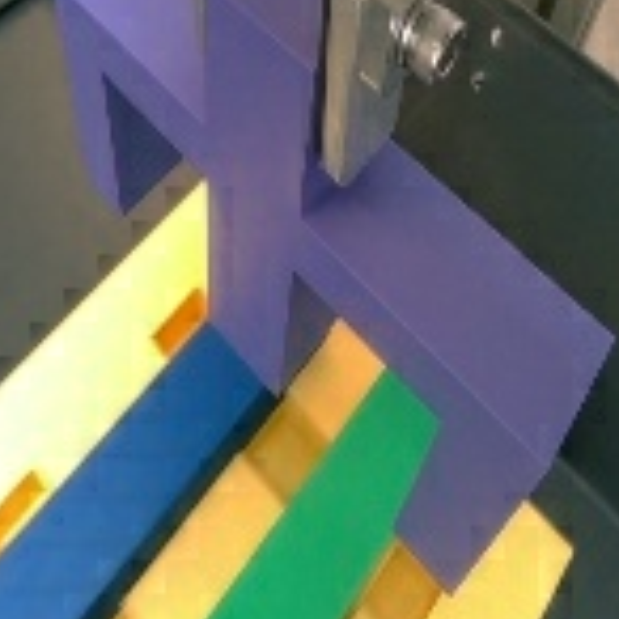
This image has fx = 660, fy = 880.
distance from camera to the spot at pixel 417,328 (inches)	5.7
camera range to the spot at pixel 553,370 (inches)	5.6
front-most of the spot at pixel 74,163, the spot at pixel 604,379	spot at pixel 604,379
lens-to-spot at pixel 417,290 distance (inches)	5.8
straight-line distance the spot at pixel 417,328 to the spot at pixel 74,163 (inches)	13.4
the spot at pixel 222,23 or the spot at pixel 557,201 farther away	spot at pixel 557,201
